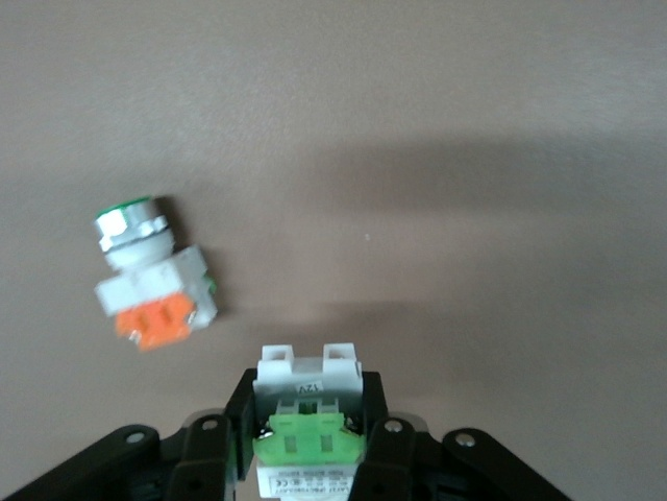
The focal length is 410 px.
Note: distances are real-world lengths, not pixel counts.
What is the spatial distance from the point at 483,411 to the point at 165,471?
0.159m

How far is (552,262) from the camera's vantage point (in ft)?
0.608

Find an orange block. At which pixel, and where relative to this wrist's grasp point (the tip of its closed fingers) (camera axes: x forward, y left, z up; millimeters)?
[156, 320], offset (7, 66, 34)

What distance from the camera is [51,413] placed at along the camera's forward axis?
220 millimetres

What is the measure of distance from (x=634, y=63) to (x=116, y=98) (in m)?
0.218

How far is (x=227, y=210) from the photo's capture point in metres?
0.186

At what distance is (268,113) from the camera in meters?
0.174

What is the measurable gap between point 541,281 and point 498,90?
0.289ft

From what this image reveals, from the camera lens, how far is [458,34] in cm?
16.3

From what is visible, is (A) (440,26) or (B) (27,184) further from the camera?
(B) (27,184)

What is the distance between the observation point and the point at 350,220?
184mm

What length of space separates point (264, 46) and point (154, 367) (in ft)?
0.541

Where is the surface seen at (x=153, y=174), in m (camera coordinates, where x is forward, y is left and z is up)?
(0.184, 0.084, 0.037)

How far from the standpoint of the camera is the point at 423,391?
0.205m

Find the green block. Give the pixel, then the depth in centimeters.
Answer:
(310, 438), 13.3 centimeters

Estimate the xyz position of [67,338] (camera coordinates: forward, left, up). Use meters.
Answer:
(0.208, 0.140, -0.043)

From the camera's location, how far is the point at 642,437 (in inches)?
8.11

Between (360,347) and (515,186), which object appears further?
(360,347)
